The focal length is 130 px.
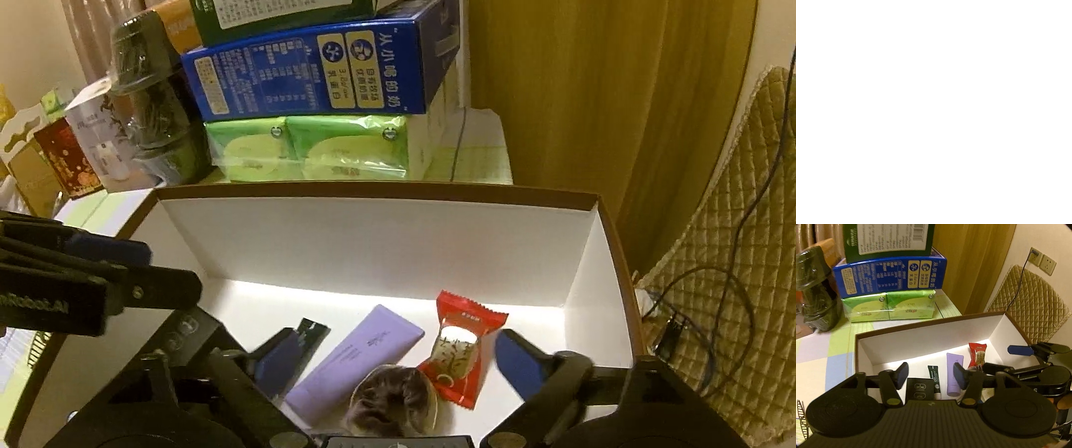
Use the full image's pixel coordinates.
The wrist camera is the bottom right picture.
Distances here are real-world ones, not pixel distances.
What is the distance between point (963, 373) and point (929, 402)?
4.7cm

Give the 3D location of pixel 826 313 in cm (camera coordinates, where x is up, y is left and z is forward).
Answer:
(5.5, 28.7, 26.2)

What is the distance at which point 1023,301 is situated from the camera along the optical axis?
0.532 m

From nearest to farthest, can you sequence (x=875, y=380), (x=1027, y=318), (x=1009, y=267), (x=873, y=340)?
(x=875, y=380)
(x=873, y=340)
(x=1027, y=318)
(x=1009, y=267)

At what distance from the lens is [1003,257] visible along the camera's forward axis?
0.585m

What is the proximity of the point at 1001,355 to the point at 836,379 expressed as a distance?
43.9 cm

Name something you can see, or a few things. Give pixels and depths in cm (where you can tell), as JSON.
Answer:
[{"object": "black card-like packet", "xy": [919, 388], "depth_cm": 18.3}, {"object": "quilted chair", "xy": [1037, 300], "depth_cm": 45.5}, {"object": "dark wrapped jar", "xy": [814, 292]}, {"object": "dark green tube", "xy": [934, 377]}, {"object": "red candy packet", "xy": [977, 356], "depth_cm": 29.2}, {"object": "leopard hair clip", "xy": [801, 415]}]

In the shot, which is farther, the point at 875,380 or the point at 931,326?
the point at 931,326

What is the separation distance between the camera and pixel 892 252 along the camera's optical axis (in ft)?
0.757

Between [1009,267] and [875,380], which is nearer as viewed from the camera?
[875,380]

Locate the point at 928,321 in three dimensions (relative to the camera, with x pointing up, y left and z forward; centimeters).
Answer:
(2.2, 0.6, 22.6)

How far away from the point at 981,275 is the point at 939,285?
17.97 inches

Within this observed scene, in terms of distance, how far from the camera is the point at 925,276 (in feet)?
0.973

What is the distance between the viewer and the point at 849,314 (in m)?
0.309

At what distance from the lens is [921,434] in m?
0.040

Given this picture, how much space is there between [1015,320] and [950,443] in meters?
0.736

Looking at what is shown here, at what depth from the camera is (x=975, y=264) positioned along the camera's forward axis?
562 millimetres

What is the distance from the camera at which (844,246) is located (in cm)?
17.9
